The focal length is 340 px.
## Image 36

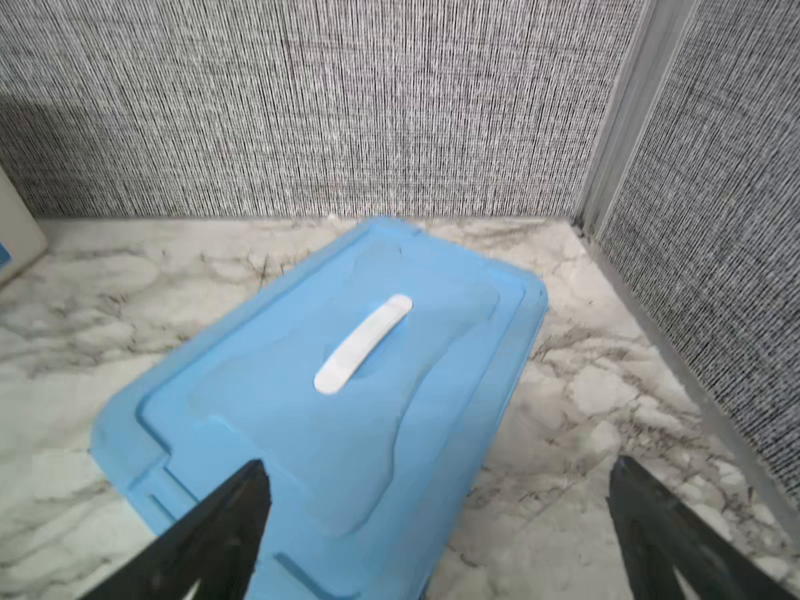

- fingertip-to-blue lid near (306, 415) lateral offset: left 8.7 centimetres
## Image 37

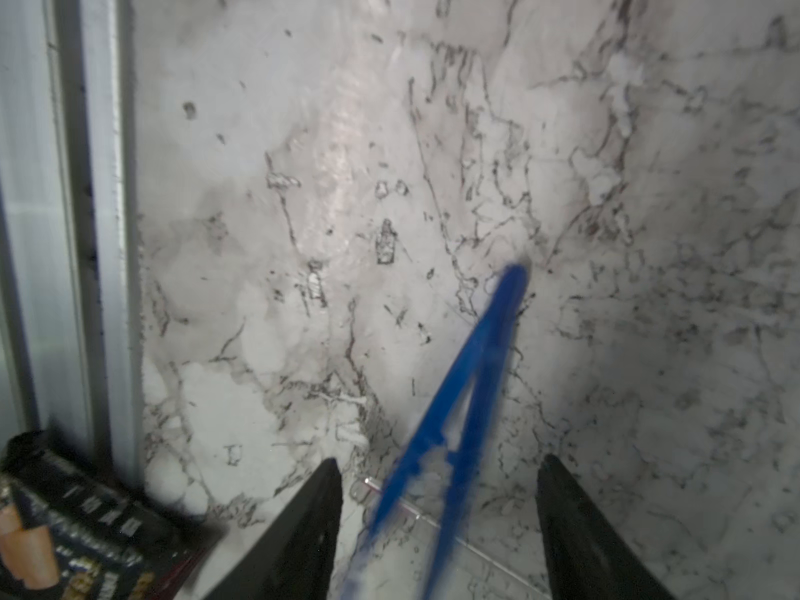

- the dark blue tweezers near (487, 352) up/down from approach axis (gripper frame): up 3.0 centimetres
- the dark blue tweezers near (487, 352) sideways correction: right 1.6 centimetres
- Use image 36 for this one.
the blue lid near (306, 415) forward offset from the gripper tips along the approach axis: 11.1 centimetres
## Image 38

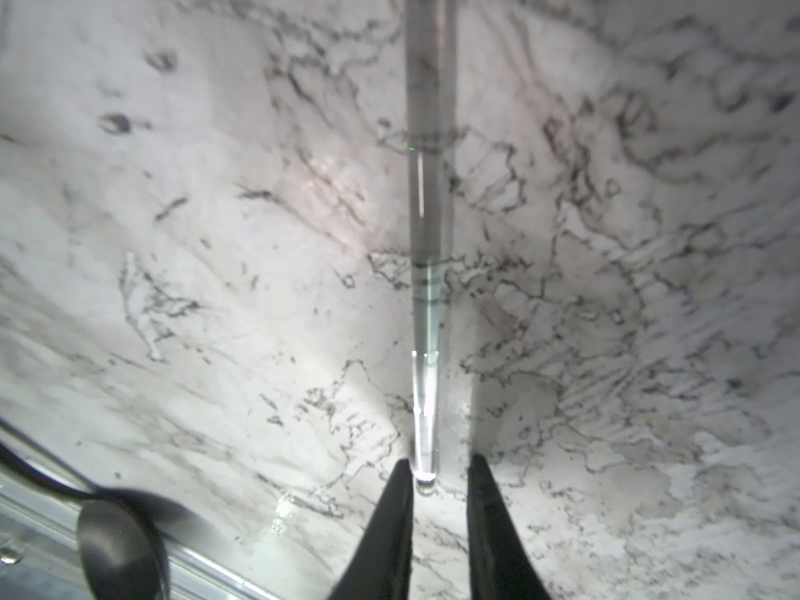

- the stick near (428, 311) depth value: 7.5 centimetres
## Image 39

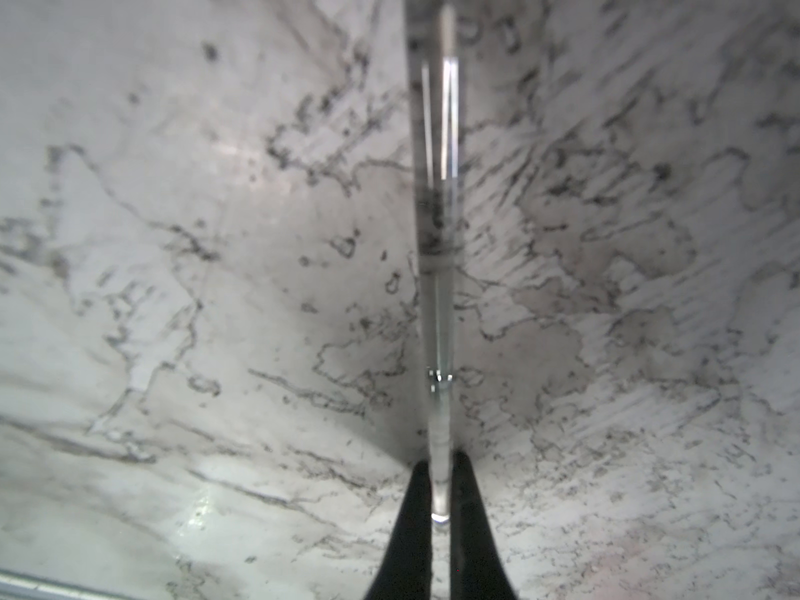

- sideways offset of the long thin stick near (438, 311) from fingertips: right 0.2 centimetres
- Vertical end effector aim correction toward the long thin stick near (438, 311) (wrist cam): up
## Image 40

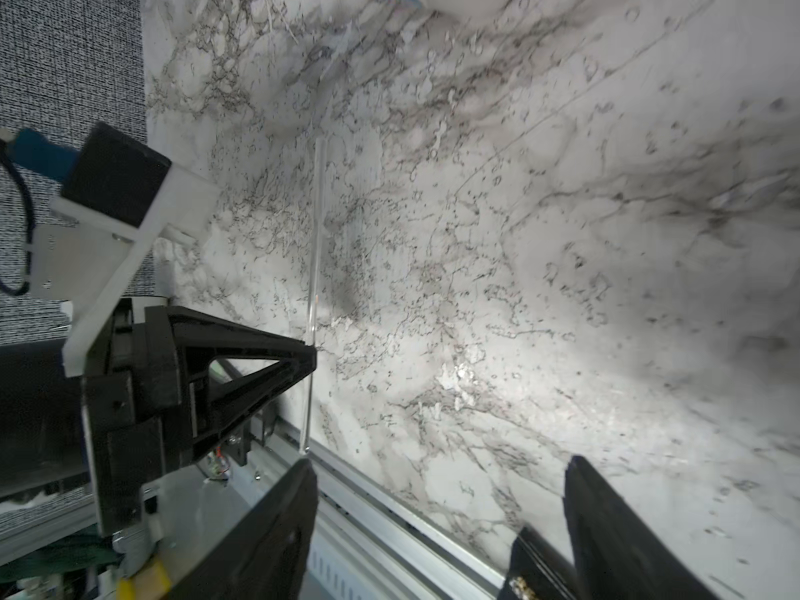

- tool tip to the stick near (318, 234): 22.6 centimetres
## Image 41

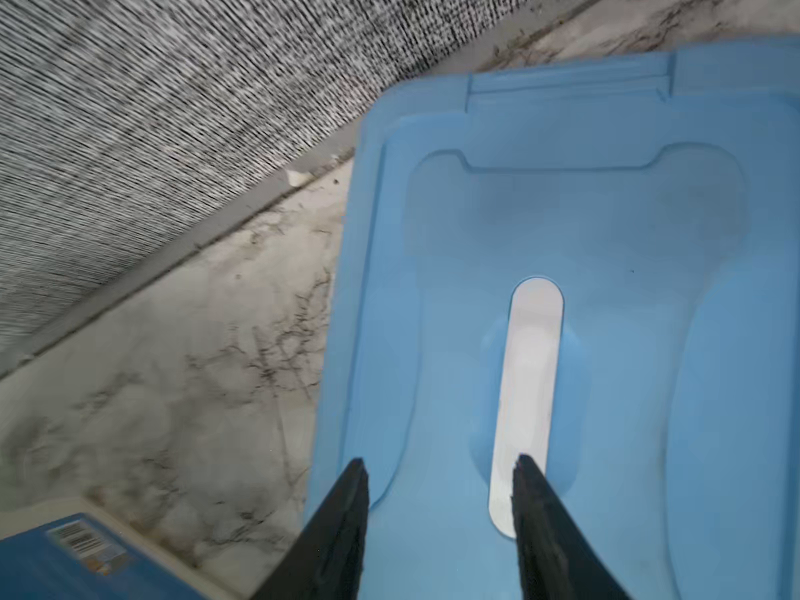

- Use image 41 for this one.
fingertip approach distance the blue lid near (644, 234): 8.5 centimetres
